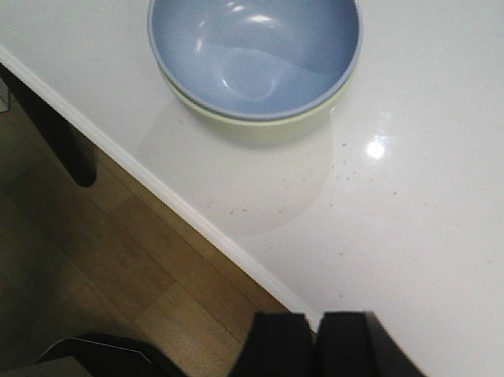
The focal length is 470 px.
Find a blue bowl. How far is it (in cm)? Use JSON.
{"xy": [249, 60], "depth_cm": 35.7}
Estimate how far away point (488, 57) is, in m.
0.39
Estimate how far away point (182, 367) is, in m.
1.09
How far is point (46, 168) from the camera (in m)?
1.29
